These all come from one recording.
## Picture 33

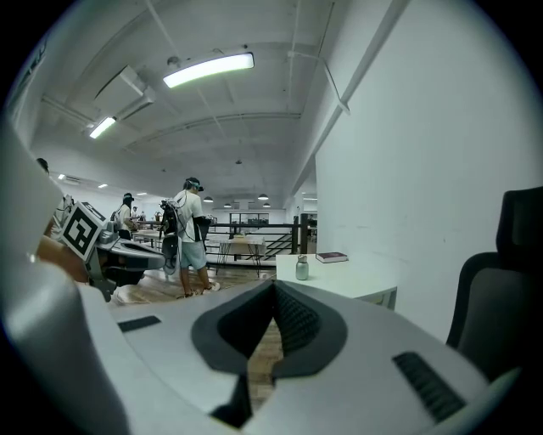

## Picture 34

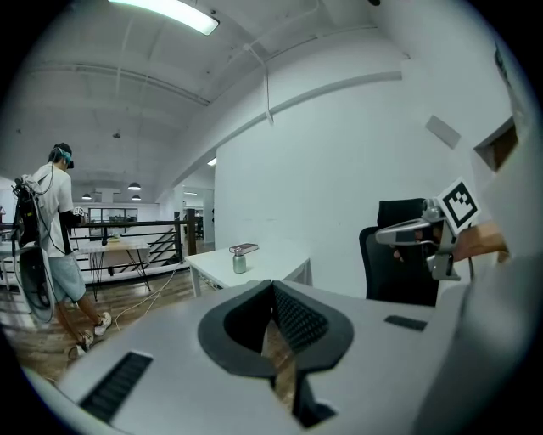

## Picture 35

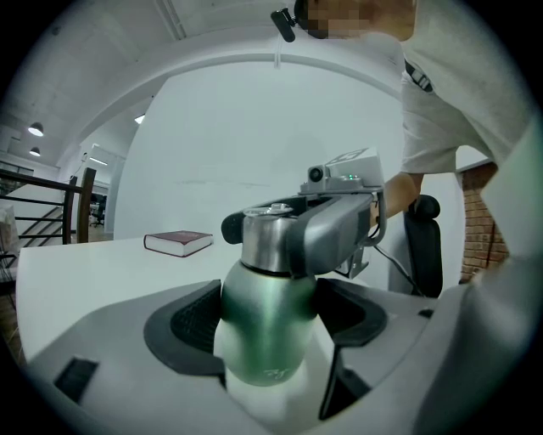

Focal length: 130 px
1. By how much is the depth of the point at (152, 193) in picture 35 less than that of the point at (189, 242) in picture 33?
0.95 metres
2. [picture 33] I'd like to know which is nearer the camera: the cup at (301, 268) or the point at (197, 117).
The cup at (301, 268)
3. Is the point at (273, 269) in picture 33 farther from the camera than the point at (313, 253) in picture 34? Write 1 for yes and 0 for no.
1
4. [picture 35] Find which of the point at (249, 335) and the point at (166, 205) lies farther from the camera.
The point at (166, 205)
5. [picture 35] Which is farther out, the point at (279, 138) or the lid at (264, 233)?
The point at (279, 138)
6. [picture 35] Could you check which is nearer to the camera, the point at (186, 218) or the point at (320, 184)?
The point at (320, 184)
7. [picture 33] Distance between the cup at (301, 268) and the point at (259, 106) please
3.05 metres
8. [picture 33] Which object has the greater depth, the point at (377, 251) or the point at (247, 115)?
The point at (247, 115)
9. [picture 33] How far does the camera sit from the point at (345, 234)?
1.05 metres
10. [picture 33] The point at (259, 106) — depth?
2.18 metres
